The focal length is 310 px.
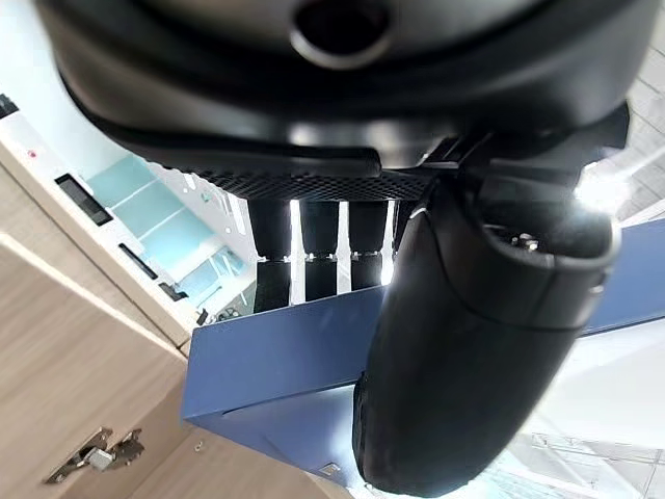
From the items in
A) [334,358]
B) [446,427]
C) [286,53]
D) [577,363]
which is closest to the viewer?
[286,53]

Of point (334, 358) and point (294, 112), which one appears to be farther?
point (334, 358)

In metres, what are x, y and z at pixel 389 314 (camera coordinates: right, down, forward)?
(0.010, 0.012, 0.072)

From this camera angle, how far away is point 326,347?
11.0 centimetres

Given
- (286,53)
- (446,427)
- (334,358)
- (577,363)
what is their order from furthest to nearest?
(577,363), (334,358), (446,427), (286,53)

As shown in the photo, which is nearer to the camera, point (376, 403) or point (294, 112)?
point (294, 112)

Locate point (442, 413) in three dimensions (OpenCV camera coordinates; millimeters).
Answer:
(21, 33, 69)

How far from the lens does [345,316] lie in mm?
115

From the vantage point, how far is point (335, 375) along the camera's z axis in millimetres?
104

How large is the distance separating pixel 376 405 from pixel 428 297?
0.122 ft

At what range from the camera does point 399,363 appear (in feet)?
0.23

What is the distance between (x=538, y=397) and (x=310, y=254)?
0.11 metres

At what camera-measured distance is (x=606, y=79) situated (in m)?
0.04

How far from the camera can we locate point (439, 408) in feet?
0.23

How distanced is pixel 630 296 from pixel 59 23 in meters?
0.18

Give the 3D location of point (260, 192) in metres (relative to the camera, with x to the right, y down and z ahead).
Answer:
(-0.026, -0.020, 0.092)

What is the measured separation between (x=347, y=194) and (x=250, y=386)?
0.07 metres

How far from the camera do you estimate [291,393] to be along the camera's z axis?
104mm

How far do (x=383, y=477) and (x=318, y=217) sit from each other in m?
0.10

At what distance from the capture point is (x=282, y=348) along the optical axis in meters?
0.12

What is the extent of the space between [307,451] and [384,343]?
0.376ft

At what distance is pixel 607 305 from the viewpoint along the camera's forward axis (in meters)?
0.12
